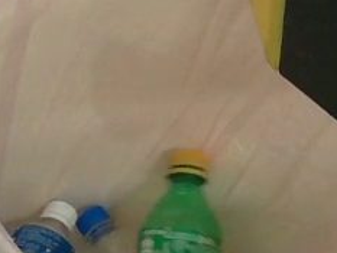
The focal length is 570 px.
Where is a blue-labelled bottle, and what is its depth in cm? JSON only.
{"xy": [43, 243], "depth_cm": 44.9}
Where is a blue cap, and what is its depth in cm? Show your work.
Pixel: (93, 224)
Edge pixels: (82, 235), (107, 210)
Span in pixels = √((107 - 82)² + (235 - 210)²) = 35 px
Physical span ≈ 3.3 cm
Depth = focal length · physical span / span in pixels = 570 · 3.3 / 35 = 53.7 cm
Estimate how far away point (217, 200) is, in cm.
46.2
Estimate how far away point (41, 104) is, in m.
0.407
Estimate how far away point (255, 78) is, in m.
0.399
